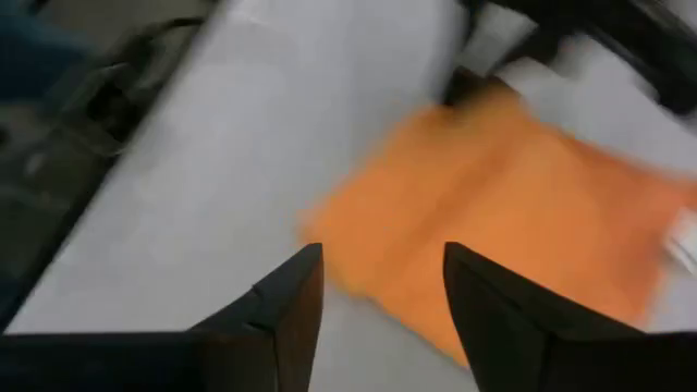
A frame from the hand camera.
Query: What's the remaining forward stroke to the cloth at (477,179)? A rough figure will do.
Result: 4 inches
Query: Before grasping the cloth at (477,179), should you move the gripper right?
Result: yes
